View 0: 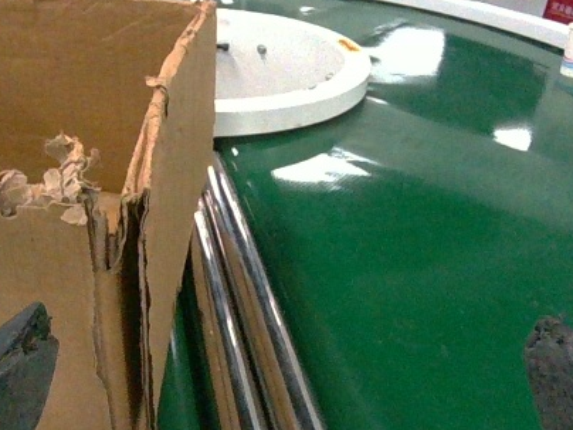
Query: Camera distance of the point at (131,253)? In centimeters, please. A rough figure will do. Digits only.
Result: 20
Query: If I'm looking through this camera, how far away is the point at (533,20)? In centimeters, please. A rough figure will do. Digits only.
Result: 128
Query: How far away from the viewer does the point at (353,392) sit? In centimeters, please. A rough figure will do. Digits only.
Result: 39
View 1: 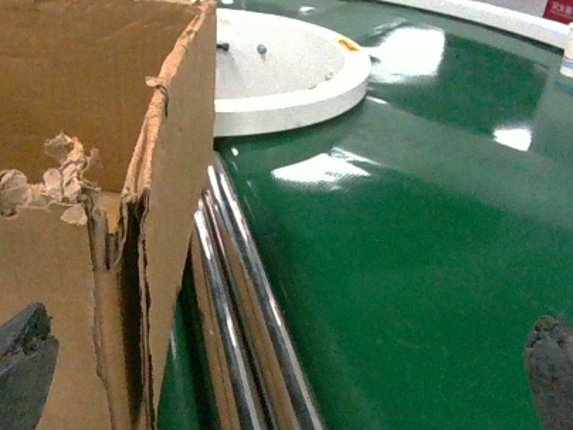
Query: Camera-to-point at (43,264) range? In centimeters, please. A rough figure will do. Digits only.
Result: 19
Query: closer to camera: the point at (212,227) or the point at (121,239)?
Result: point at (121,239)
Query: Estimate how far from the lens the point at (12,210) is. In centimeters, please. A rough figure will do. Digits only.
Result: 17
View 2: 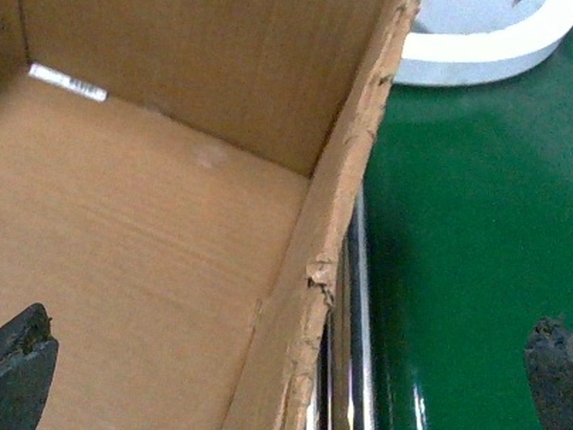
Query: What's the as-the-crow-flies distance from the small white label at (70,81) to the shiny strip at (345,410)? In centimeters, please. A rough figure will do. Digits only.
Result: 34
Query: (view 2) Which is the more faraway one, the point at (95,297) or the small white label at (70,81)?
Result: small white label at (70,81)
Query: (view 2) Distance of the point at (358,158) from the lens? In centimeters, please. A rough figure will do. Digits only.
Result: 22
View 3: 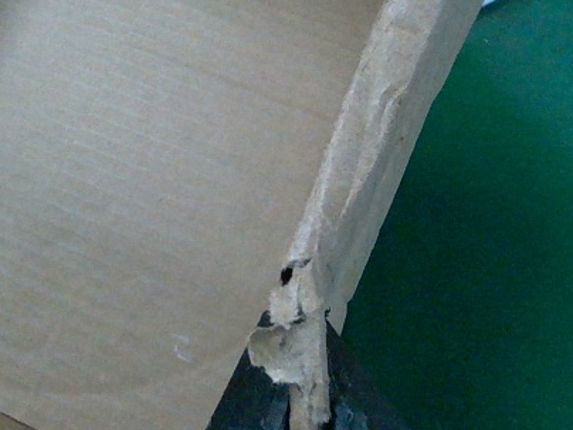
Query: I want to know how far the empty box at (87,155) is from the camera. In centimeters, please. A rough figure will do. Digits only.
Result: 28
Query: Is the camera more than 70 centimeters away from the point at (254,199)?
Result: no
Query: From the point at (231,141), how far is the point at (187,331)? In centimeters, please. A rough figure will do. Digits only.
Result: 10
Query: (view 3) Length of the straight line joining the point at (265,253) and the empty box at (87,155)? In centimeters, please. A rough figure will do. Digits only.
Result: 11
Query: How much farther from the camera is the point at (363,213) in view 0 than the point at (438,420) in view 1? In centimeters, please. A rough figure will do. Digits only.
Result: 21
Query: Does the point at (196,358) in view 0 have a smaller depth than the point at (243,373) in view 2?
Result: no
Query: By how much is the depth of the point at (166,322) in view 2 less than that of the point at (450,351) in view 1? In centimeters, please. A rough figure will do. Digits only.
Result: 7
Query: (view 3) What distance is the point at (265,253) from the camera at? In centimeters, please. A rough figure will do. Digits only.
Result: 27
